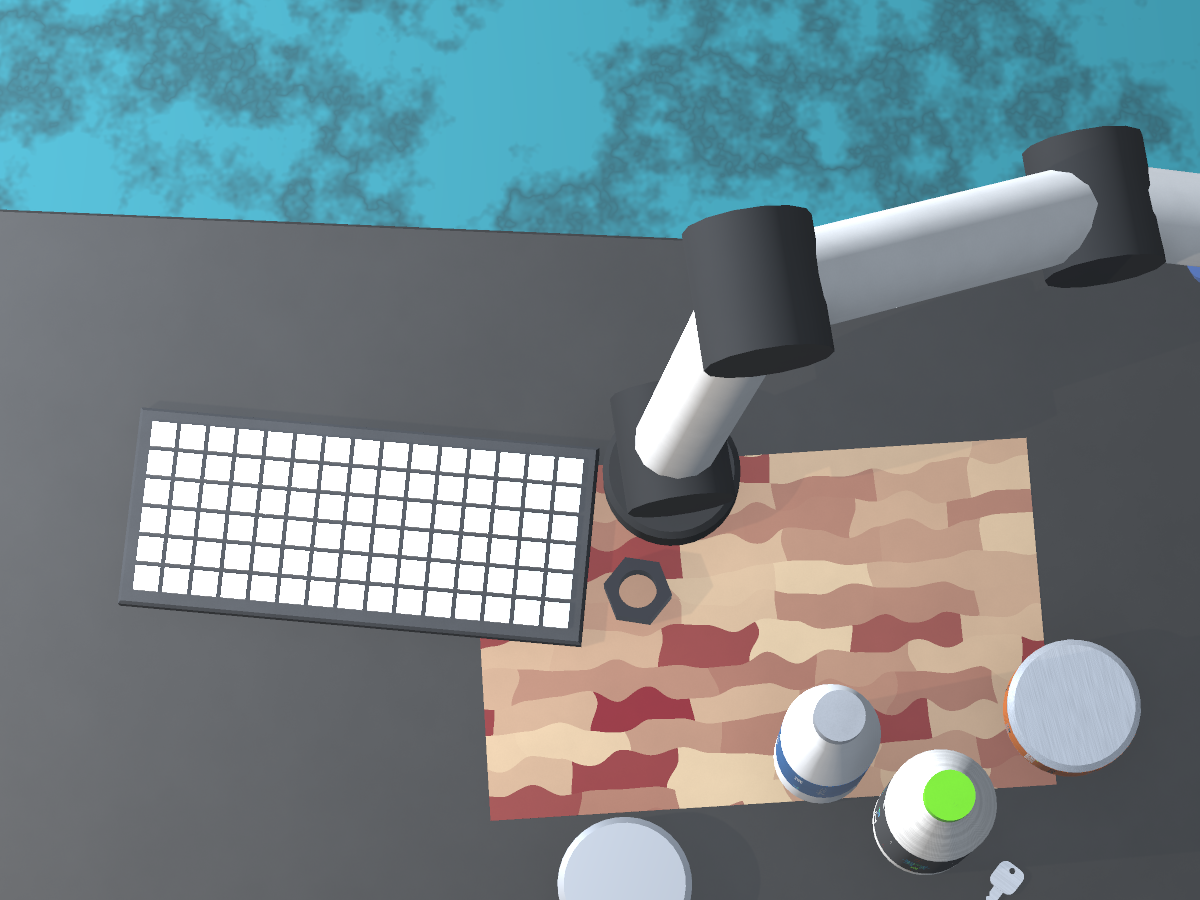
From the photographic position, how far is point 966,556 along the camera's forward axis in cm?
232.7

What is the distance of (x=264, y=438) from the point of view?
2333 mm

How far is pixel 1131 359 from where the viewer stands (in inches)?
92.57

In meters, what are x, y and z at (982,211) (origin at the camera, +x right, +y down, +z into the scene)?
(0.204, -0.127, 1.910)

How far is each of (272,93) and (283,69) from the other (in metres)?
0.025

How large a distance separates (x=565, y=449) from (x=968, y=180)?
3.316ft

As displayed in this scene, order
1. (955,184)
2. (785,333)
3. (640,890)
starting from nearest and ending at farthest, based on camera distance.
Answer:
(785,333)
(640,890)
(955,184)

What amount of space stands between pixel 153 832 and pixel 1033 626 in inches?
22.95

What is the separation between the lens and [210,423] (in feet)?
7.661

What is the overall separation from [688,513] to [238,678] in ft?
1.019

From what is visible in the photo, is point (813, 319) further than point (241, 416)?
No

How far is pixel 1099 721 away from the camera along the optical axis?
89.41 inches

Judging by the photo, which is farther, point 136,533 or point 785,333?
point 136,533

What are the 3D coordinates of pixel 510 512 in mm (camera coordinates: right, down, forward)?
(-58, 40, 2319)

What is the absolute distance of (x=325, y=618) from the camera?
7.579 feet

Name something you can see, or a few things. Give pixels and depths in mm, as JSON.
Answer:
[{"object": "keyboard", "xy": [360, 527], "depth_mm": 2318}]

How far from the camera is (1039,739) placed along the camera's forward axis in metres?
2.269

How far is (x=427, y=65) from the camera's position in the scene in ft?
10.725
